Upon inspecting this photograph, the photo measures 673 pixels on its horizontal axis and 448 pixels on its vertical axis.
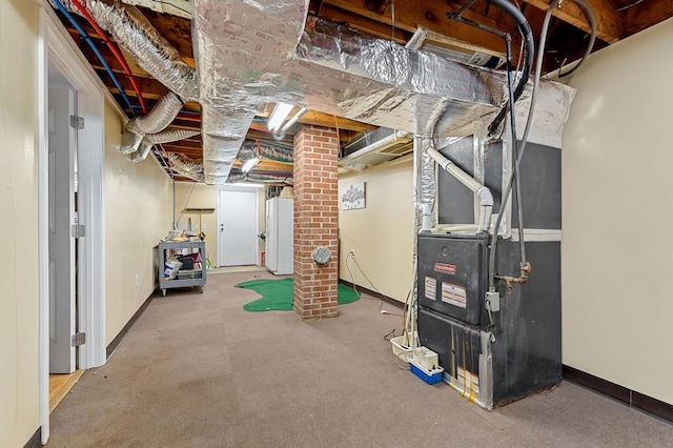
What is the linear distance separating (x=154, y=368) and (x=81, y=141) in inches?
74.2

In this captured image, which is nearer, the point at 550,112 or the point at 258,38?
the point at 258,38

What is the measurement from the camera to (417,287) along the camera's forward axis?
247 cm

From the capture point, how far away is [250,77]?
1.59m

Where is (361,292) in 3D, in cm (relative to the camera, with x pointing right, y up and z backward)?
(42, -117, -500)

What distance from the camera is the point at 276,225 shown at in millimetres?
6480

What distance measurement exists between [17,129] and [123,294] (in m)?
2.10

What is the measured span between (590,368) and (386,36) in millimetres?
2779

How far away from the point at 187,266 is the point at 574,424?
5046mm

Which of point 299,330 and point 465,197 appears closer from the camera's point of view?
point 465,197

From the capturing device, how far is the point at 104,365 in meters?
2.36

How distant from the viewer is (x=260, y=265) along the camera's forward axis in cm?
774

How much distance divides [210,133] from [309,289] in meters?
1.97

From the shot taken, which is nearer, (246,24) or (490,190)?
(246,24)

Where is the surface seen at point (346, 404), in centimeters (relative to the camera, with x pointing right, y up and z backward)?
(6, -117, -190)

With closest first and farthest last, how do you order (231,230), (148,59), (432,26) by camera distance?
(148,59) < (432,26) < (231,230)

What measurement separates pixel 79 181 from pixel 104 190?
6.8 inches

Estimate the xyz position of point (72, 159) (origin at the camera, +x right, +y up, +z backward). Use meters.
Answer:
(-2.01, 0.49, -2.23)

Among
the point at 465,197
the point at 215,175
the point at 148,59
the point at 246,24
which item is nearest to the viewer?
the point at 246,24

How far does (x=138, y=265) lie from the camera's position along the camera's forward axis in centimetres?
359

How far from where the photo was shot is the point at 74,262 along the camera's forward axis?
88.4 inches

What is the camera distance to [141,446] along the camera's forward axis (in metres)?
1.54

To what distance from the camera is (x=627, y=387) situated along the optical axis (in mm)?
1911
